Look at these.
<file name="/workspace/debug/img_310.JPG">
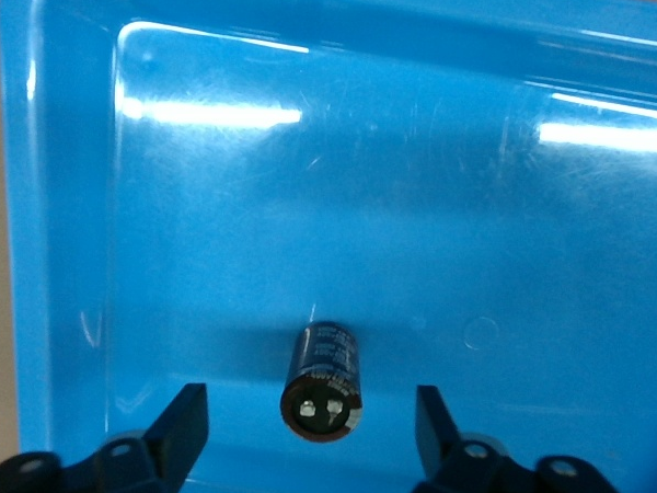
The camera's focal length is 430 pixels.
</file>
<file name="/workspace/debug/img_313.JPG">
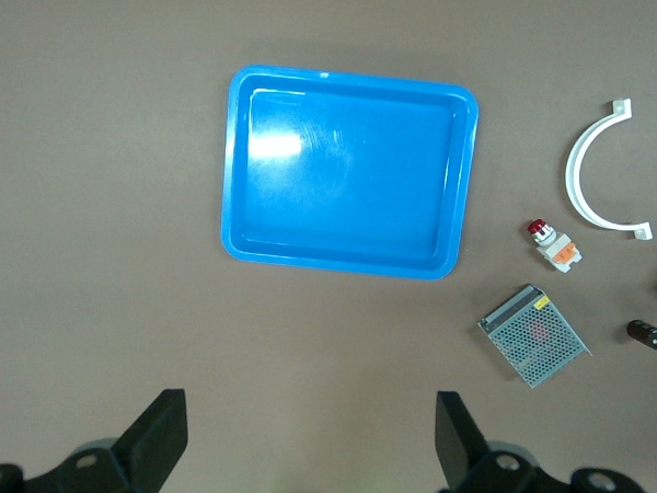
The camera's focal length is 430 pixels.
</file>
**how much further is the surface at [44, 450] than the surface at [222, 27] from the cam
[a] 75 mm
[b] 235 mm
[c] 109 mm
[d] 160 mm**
c

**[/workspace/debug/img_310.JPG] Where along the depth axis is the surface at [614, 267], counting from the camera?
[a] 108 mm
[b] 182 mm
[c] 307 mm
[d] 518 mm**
b

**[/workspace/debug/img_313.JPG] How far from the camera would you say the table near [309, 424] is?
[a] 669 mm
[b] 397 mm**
a

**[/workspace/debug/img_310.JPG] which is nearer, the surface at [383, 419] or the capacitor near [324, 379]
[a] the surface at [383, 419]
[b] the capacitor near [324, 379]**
b

